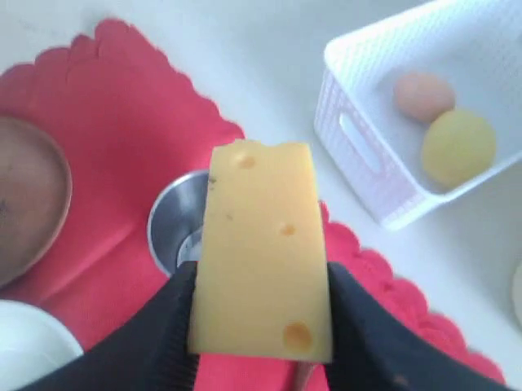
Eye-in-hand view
Of the two, the pale yellow cheese wedge at (262, 299) and the red cloth, which is closest to the camera?
(A) the pale yellow cheese wedge
(B) the red cloth
-> (A) the pale yellow cheese wedge
How far from the camera would you say the white perforated basket is?
(A) 0.419 m
(B) 0.231 m
(C) 0.070 m
(D) 0.127 m
-> (A) 0.419 m
Estimate the distance from the camera to the brown egg at (422, 95).
(A) 0.375 m
(B) 0.552 m
(C) 0.815 m
-> (A) 0.375 m
